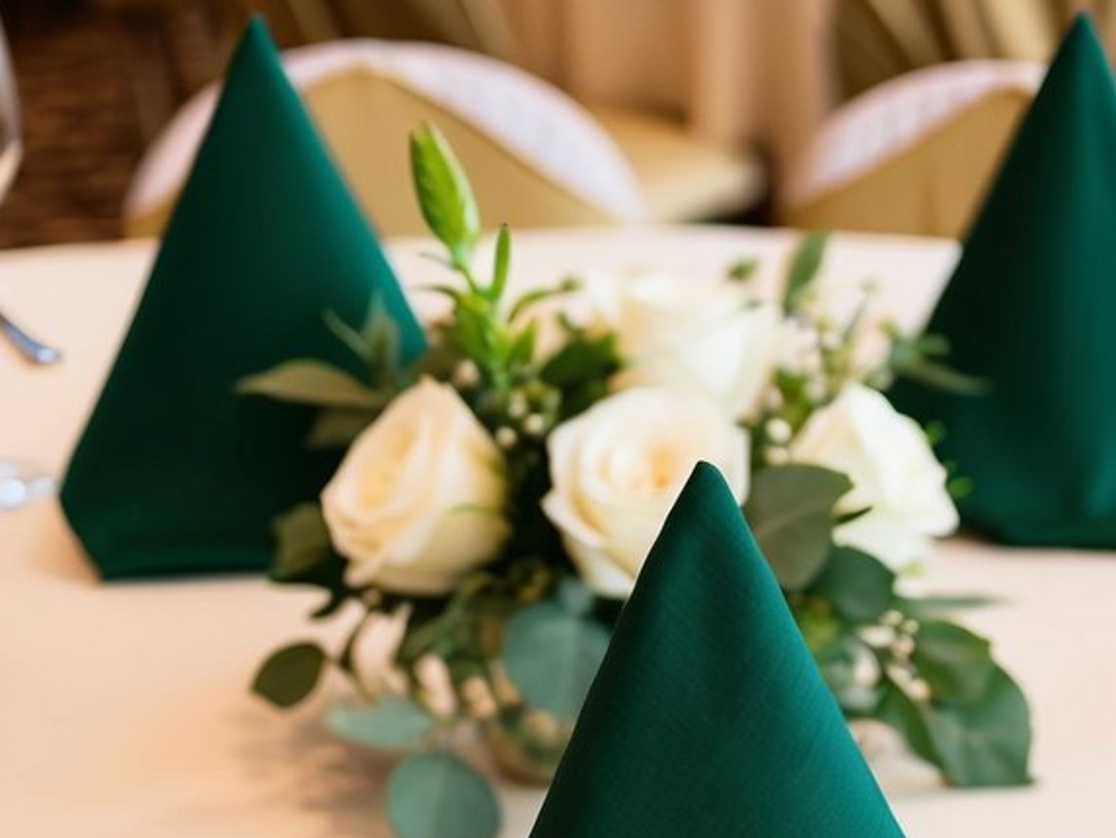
- the floral centerpiece at (x=585, y=497) depth estimate: 5 ft
